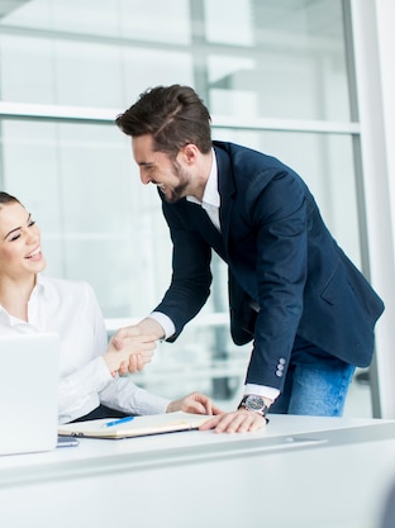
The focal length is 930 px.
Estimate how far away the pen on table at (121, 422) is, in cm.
230.9
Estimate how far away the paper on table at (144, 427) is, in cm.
223.6
